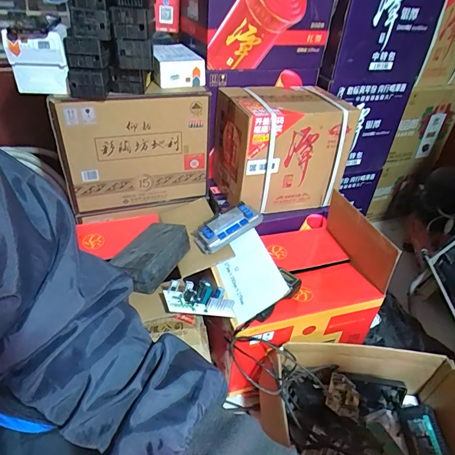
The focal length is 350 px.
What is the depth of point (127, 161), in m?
0.894
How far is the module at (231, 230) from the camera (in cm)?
89.2
